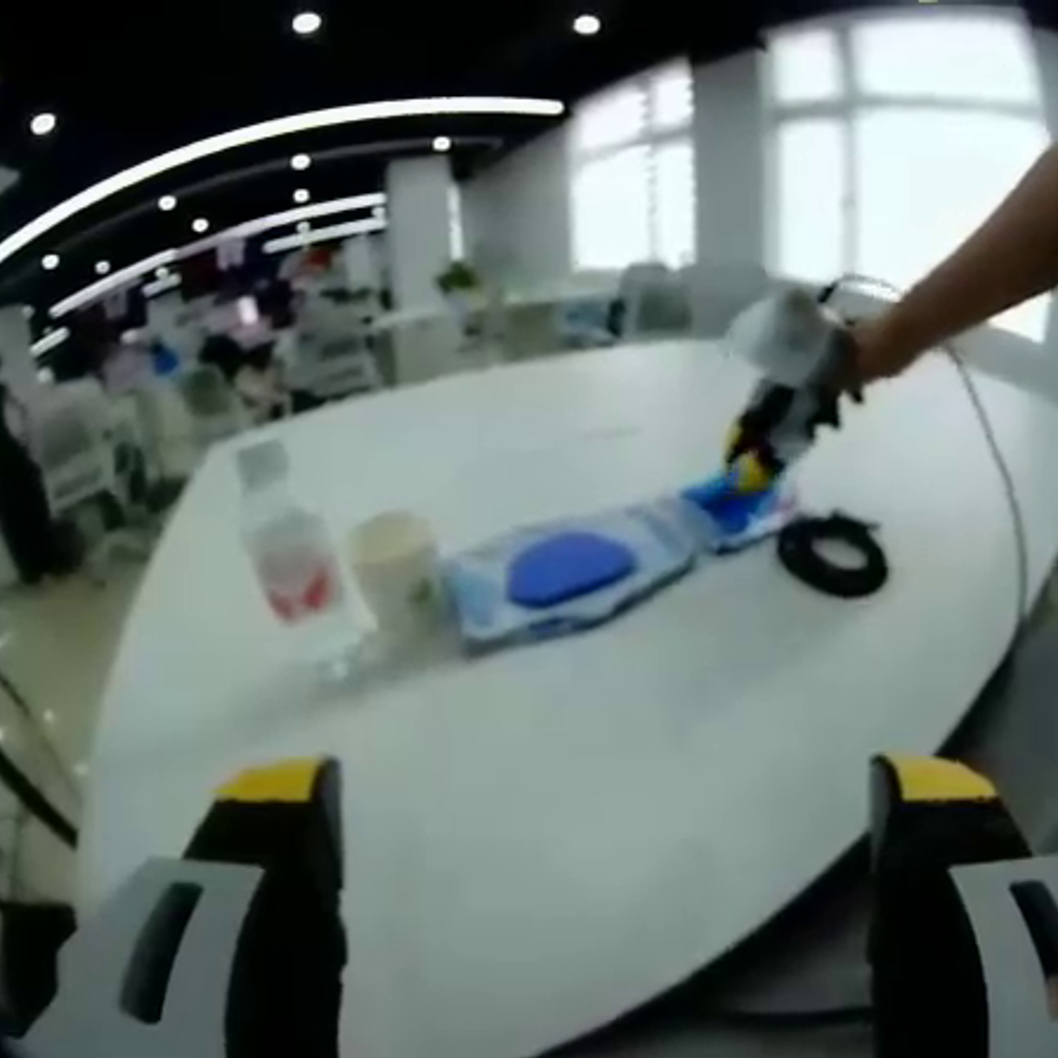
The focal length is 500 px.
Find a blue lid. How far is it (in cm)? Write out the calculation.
Pixel: (567, 572)
Endpoints: (509, 585), (623, 543)
Apparent size = √((623 - 509)² + (585 - 543)²) = 121 px
Real size ≈ 10.5 cm
Depth = focal length × real size / apparent size = 500 × 10.5 / 121 = 43.4 cm
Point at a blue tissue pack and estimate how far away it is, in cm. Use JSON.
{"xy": [716, 504], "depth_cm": 47.2}
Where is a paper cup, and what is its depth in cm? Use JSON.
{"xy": [395, 567], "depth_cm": 31.3}
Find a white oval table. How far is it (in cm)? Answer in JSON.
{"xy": [603, 756], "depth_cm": 27.1}
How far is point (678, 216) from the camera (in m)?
3.04
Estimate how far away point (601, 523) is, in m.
0.47
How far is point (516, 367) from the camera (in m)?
1.18
